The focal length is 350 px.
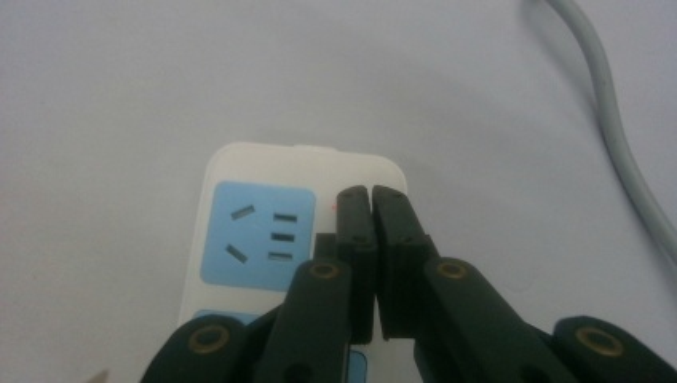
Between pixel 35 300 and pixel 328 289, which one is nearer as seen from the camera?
pixel 328 289

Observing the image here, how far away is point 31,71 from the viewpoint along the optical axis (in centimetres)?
15.4

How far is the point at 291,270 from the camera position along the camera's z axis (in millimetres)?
112

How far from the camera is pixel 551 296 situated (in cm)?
14.4

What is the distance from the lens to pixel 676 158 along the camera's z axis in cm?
15.9

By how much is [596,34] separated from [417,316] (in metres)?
0.17

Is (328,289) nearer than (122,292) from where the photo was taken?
Yes

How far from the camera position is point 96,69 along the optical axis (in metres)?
0.15

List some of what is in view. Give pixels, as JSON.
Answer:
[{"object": "grey cable", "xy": [613, 136]}]

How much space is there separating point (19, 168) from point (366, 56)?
158 mm

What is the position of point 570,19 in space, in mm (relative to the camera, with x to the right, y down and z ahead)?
(110, -81, 162)

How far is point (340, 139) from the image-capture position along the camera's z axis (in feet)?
0.50

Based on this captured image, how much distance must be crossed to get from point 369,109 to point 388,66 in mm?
24

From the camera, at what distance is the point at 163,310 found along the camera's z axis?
5.34 inches

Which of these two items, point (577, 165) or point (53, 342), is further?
point (577, 165)

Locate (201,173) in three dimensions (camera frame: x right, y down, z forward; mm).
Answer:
(-58, -8, 148)

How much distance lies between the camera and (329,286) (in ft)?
0.22

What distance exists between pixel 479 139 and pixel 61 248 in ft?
0.60
